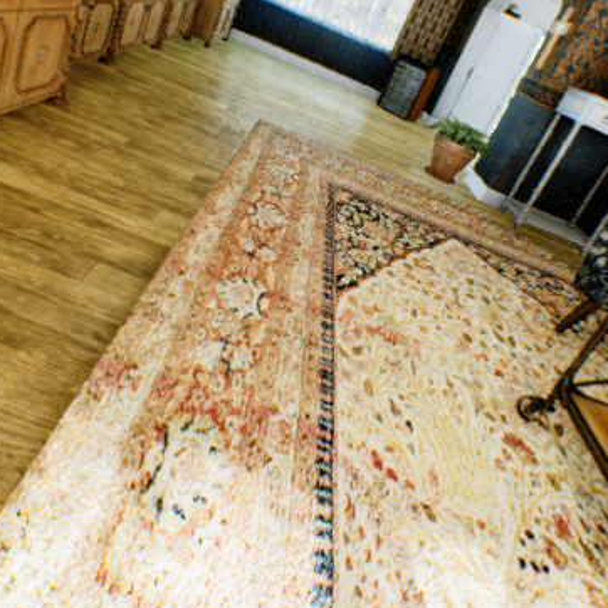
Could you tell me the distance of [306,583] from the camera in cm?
135

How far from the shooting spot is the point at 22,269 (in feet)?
6.14

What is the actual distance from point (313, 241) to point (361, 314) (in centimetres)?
63

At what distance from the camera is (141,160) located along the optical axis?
2989 mm

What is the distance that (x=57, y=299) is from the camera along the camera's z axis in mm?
1823

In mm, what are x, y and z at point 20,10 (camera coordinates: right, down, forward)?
(-1330, -1376, 2344)

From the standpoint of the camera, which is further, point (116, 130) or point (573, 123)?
point (573, 123)

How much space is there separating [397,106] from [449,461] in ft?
24.0

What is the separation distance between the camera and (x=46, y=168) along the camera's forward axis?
2486mm

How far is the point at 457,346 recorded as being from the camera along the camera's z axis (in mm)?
2591

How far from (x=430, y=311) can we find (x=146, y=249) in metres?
1.43

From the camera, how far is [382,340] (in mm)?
2355

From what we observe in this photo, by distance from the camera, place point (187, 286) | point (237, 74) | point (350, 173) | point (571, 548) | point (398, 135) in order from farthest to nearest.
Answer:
point (398, 135), point (237, 74), point (350, 173), point (187, 286), point (571, 548)

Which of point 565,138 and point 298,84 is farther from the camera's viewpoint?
point 298,84

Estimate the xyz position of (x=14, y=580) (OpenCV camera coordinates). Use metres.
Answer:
(-0.55, 0.51, 1.13)

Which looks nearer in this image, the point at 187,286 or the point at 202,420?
the point at 202,420

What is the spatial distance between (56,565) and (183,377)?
0.63 meters

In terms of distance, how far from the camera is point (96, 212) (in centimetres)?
235

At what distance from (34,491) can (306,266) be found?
5.34 feet

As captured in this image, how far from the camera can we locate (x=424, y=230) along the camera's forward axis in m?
3.84

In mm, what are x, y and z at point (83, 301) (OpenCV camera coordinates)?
(-751, -22, 1866)

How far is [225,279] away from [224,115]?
2.66 metres

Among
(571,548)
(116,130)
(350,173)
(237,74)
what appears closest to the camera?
(571,548)
